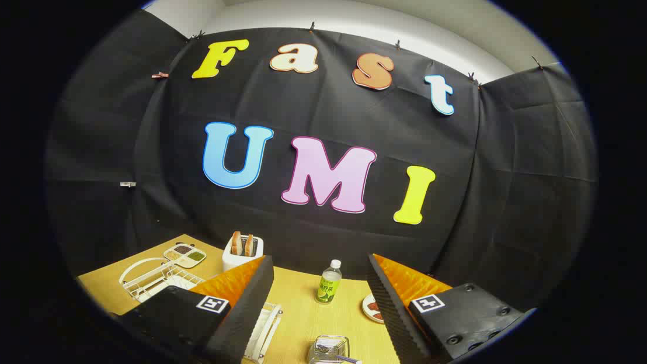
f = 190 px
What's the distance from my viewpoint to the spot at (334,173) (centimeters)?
77.7
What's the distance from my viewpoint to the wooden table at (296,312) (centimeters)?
46.1
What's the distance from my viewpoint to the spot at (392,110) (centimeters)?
76.5
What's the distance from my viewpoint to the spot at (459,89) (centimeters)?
76.1
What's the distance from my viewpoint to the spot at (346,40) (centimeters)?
71.7
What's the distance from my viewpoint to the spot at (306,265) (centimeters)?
81.2
